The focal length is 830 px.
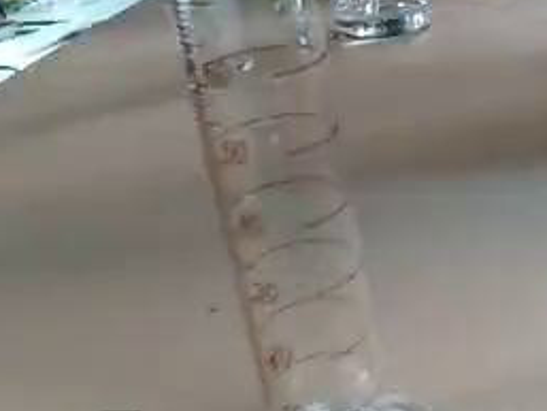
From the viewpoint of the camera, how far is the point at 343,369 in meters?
0.210

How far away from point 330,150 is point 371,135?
29.0 cm

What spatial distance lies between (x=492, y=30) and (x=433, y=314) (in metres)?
0.427

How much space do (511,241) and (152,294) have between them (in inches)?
5.74

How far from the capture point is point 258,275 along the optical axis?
0.651 feet

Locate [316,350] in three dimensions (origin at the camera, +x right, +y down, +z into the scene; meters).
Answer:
(0.011, 0.035, 0.206)

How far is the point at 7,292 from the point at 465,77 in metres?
0.316

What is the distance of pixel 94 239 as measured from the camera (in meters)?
0.415

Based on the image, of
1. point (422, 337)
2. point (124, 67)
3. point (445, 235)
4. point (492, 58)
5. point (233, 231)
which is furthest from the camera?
point (124, 67)

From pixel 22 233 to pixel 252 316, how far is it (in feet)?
0.858

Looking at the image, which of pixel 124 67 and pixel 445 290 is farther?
pixel 124 67

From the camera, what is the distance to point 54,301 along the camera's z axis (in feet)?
1.186

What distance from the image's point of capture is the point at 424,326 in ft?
0.924

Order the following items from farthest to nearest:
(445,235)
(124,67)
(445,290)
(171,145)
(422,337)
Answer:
(124,67)
(171,145)
(445,235)
(445,290)
(422,337)

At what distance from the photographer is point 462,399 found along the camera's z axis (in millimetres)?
243

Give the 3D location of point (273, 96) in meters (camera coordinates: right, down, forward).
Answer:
(0.000, -0.023, 0.177)

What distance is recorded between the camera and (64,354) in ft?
1.053

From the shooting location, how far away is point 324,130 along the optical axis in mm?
186

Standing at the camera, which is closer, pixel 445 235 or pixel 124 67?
pixel 445 235

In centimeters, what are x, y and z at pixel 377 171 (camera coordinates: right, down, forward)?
(5.4, -1.7, 42.1)

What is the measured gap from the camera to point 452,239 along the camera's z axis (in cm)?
33.7

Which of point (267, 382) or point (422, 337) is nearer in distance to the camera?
point (267, 382)

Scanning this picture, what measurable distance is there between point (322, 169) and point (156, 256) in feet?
0.673
